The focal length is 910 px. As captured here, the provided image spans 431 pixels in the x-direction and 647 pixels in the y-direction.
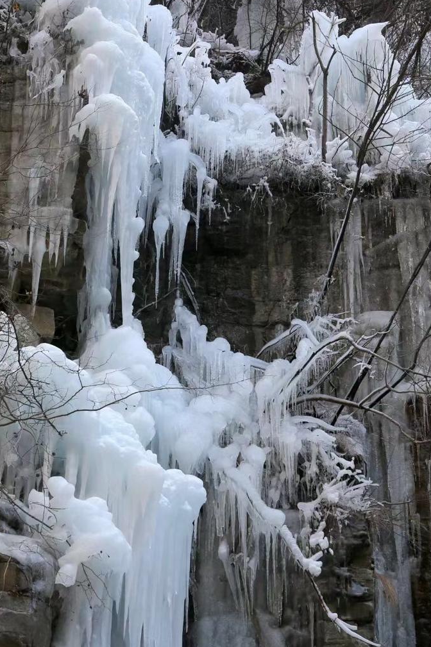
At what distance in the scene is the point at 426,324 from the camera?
31.8 feet

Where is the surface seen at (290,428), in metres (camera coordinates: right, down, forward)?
(0.68, 0.94, 8.13)

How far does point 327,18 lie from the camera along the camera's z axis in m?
10.9

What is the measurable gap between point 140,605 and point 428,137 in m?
6.83

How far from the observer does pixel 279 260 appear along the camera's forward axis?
1001 centimetres

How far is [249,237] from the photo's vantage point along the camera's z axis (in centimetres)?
1011

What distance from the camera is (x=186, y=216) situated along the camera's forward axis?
30.0ft

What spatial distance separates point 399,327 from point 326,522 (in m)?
2.70

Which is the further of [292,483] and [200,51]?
[200,51]

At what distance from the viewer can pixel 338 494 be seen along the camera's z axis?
7664mm

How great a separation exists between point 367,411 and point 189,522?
308cm

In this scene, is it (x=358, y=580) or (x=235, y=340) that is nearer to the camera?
(x=358, y=580)

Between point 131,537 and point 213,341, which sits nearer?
point 131,537

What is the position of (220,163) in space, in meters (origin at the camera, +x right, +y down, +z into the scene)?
(0.05, -1.76, 10.07)

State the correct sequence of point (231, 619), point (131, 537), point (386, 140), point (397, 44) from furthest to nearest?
point (386, 140)
point (397, 44)
point (231, 619)
point (131, 537)

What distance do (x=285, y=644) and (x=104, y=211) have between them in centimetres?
399

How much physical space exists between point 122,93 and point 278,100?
3.28 metres

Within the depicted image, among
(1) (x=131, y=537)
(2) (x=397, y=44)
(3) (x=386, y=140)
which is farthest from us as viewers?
(3) (x=386, y=140)

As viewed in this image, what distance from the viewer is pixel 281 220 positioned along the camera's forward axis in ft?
33.3

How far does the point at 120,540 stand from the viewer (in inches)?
223

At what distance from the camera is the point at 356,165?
34.0 ft

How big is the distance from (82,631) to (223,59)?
8.95 m

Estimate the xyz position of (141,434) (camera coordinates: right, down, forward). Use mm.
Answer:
(-564, 846, 6913)
